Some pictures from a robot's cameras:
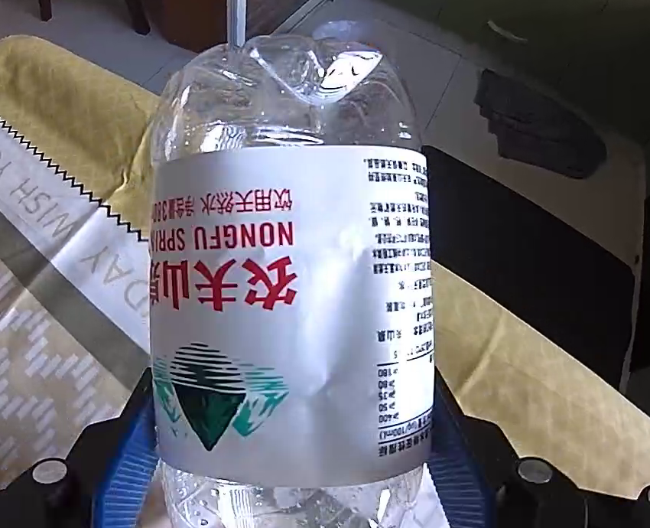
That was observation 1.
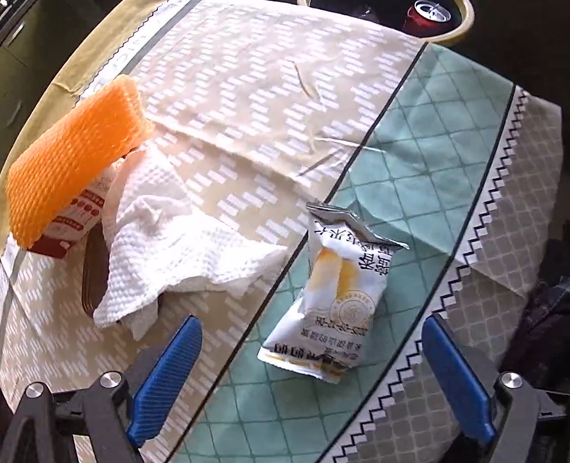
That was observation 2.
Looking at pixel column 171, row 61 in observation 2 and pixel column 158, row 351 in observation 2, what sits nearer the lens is pixel column 158, row 351 in observation 2.
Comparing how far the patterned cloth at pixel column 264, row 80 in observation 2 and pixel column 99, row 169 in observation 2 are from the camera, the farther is the patterned cloth at pixel column 264, row 80 in observation 2.
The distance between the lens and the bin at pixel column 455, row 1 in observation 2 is 26.8 centimeters.
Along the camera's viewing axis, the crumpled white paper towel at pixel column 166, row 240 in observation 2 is 16.8 centimeters out.
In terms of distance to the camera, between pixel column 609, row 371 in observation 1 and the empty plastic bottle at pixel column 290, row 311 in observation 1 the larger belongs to pixel column 609, row 371 in observation 1.
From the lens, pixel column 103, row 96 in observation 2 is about 14.8 centimeters away.
